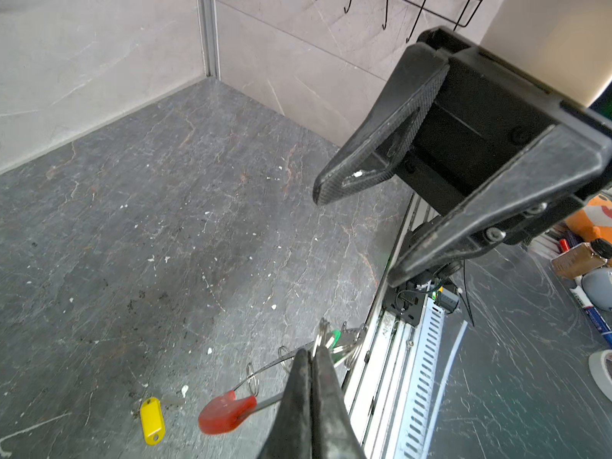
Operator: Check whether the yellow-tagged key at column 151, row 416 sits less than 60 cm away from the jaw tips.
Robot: yes
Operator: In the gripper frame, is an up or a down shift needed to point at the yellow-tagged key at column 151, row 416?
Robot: down
